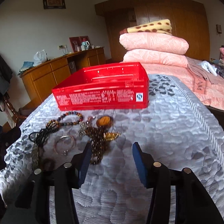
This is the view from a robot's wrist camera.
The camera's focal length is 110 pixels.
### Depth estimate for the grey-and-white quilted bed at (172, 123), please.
0.183 m

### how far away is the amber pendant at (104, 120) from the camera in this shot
0.212 m

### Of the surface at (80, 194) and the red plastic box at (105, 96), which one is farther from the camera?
the red plastic box at (105, 96)

